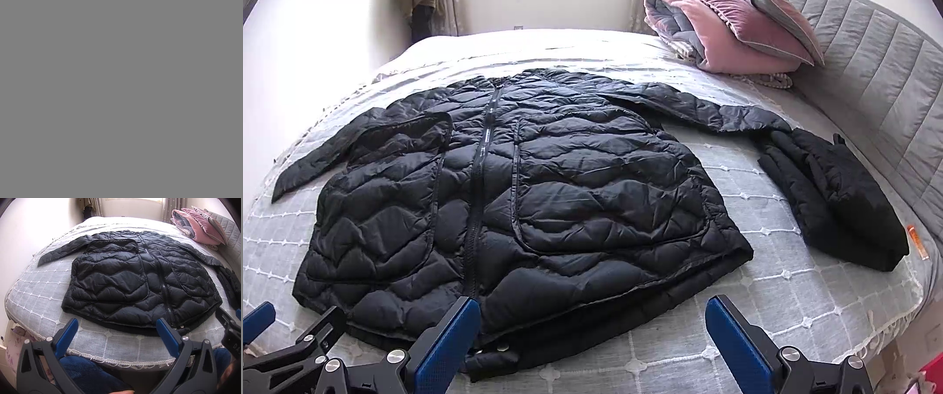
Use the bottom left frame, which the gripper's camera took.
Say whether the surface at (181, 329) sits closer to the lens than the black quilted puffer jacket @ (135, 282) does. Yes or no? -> Yes
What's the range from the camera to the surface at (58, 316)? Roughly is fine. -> Approx. 22 centimetres
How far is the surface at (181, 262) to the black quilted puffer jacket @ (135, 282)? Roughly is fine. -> Approx. 21 centimetres
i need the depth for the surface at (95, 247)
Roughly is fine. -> Approx. 34 centimetres
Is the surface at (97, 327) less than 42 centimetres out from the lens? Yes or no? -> Yes
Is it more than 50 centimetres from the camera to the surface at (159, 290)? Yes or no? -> No
